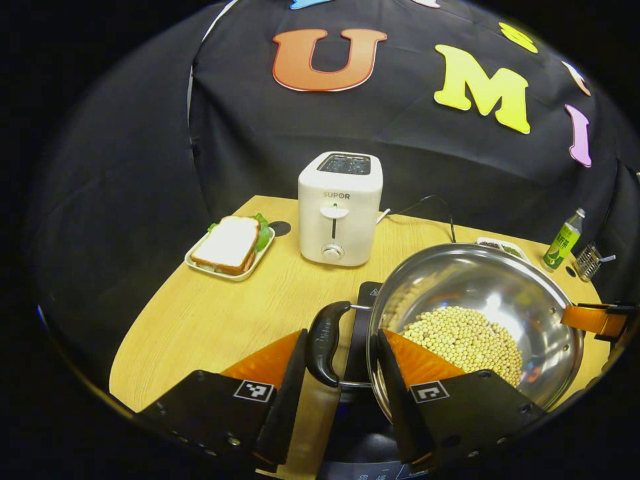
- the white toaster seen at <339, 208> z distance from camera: 0.255 m
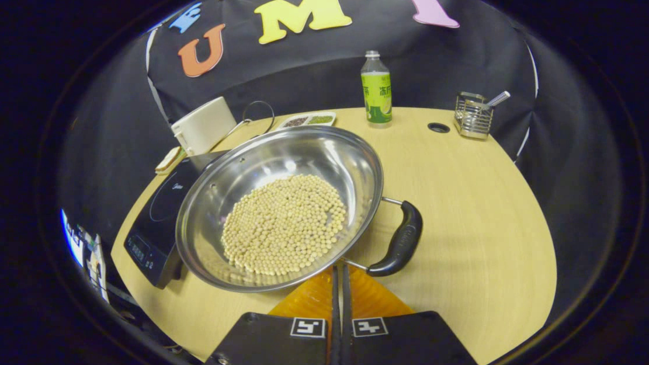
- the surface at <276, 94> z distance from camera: 0.672 m
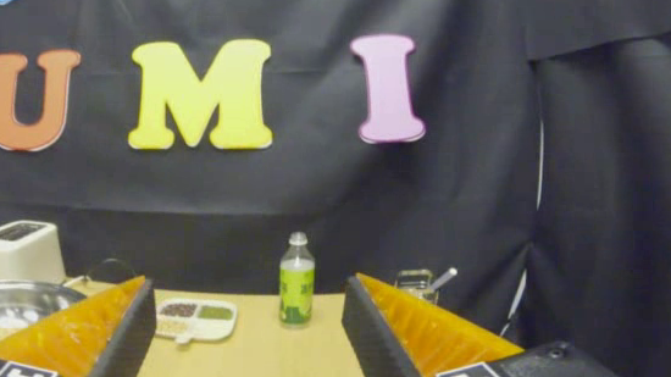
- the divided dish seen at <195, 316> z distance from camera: 0.675 m
